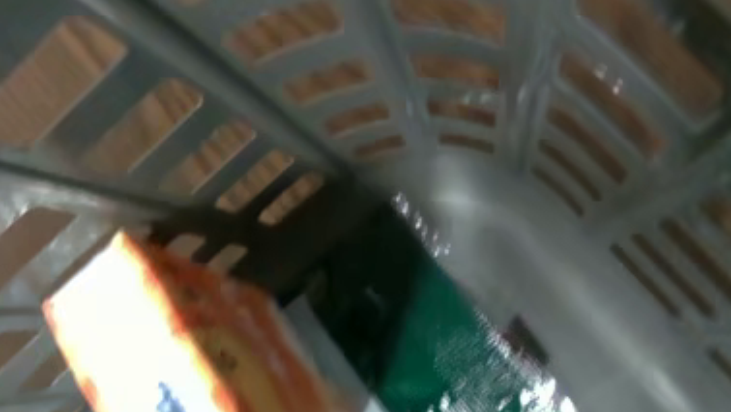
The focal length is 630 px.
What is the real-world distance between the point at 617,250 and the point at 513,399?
5.5cm

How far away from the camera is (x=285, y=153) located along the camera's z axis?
0.158 m

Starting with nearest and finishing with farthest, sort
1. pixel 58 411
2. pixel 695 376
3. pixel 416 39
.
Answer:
pixel 416 39
pixel 695 376
pixel 58 411

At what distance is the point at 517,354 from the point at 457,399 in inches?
0.88

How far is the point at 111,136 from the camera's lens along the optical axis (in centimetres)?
11.3

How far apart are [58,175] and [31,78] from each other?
24mm

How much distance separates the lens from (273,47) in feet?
0.378

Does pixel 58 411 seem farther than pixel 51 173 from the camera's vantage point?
Yes

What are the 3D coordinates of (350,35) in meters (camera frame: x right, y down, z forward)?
(-0.002, -0.031, 0.117)

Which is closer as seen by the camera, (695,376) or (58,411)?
(695,376)

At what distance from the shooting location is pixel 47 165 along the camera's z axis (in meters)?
0.109

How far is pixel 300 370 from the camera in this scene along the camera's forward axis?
0.166 metres

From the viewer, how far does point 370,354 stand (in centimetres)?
19.1

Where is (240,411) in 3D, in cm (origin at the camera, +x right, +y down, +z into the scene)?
(-2.4, 4.0, 12.2)

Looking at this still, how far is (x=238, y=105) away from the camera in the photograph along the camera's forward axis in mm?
128

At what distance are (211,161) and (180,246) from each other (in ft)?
0.101

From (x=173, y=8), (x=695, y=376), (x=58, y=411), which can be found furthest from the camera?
(x=58, y=411)

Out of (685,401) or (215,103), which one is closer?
(215,103)

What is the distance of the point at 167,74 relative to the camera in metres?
0.109

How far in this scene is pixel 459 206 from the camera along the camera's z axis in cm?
19.0

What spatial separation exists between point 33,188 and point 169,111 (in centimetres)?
2.6

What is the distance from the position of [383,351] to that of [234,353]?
64mm

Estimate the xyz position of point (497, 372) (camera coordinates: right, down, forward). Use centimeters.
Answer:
(3.9, 4.9, 18.1)
